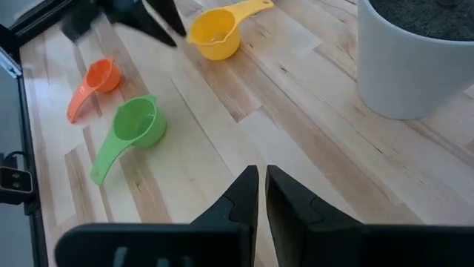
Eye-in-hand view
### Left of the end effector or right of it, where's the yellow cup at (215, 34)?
left

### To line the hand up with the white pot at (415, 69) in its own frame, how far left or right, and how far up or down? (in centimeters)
right: 13.0 cm / up: 3.7 cm

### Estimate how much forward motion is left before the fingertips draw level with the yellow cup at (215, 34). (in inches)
13.2 in

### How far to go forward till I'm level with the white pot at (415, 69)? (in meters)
0.102 m

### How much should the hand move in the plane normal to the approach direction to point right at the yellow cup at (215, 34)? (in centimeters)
left: 5.3 cm / up: 7.0 cm

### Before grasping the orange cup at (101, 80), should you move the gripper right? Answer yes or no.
no

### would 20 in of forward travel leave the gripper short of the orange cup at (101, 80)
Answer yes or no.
no

